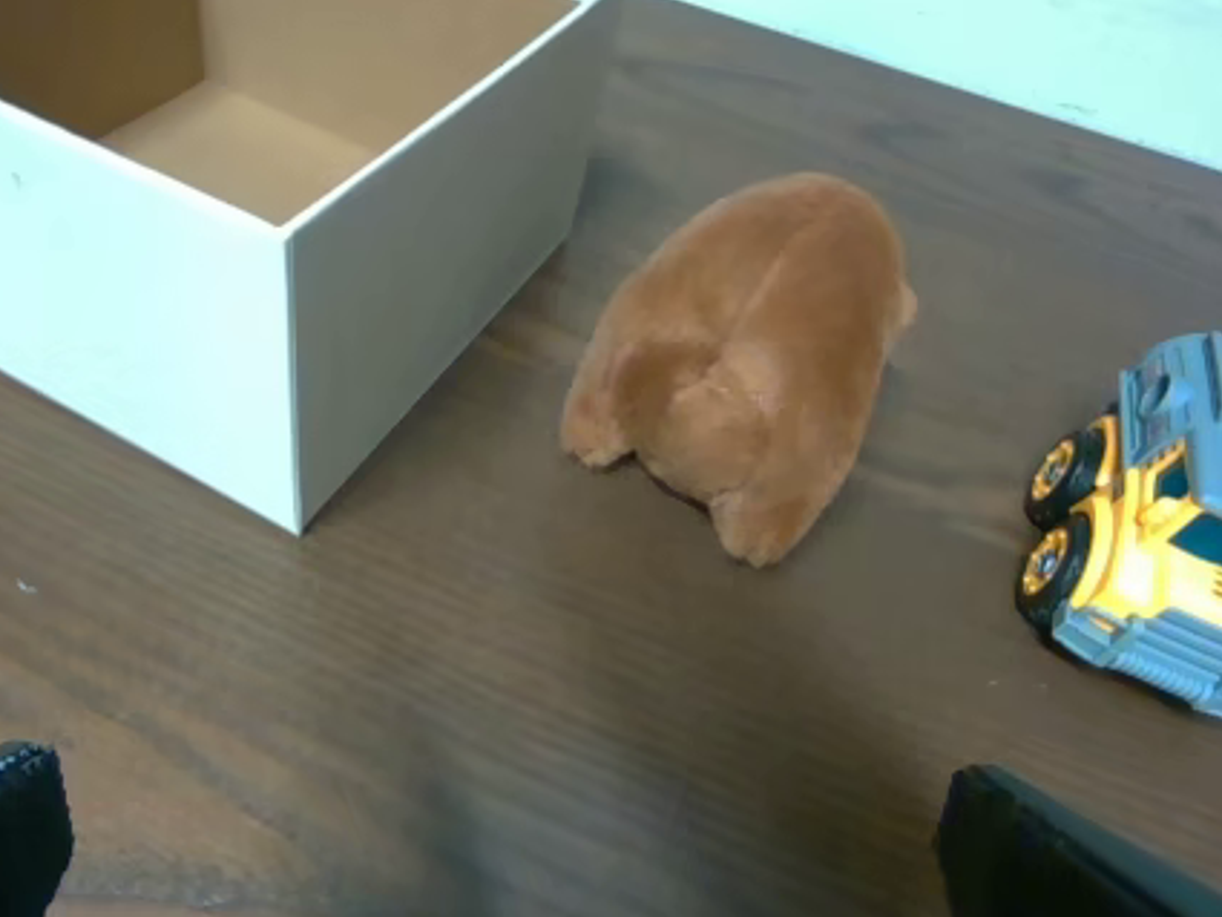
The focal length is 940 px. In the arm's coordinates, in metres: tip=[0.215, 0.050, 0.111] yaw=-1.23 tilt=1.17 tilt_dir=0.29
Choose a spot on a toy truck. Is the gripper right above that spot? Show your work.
Toy truck: pixel (1188, 495)
Going straight down, the gripper lands: below the image
Error right in the image ≈ 0.186 m
Error up in the image ≈ 0.121 m
Image right, in the arm's axes = (cos(yaw), sin(yaw)) = (cos(-1.23), sin(-1.23)) = (0.334, -0.942)
Image up, in the arm's axes = (-sin(yaw), cos(yaw)) = (0.942, 0.334)
Move = error right × image right + error up × image up = 0.186 × (0.334, -0.942) + 0.121 × (0.942, 0.334) = (0.176, -0.135) m
Target = tip + move = (0.215, 0.050) + (0.176, -0.135) = (0.391, -0.085) m
Distance to move = √(0.176² + (-0.135)²) = 0.222 m
Lined up (within 0.02 m)? 0.222 ≥ 0.02, so no
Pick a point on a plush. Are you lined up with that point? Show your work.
Plush: pixel (754, 320)
Going straight down, the gripper lands: below the image
Error right in the image ≈ 0.073 m
Error up in the image ≈ 0.157 m
Image right, in the arm's axes = (cos(yaw), sin(yaw)) = (cos(-1.23), sin(-1.23)) = (0.334, -0.942)
Image up, in the arm's axes = (-sin(yaw), cos(yaw)) = (0.942, 0.334)
Move = error right × image right + error up × image up = 0.073 × (0.334, -0.942) + 0.157 × (0.942, 0.334) = (0.172, -0.016) m
Target = tip + move = (0.215, 0.050) + (0.172, -0.016) = (0.387, 0.034) m
Distance to move = √(0.172² + (-0.016)²) = 0.173 m
Lined up (within 0.02 m)? 0.173 ≥ 0.02, so no
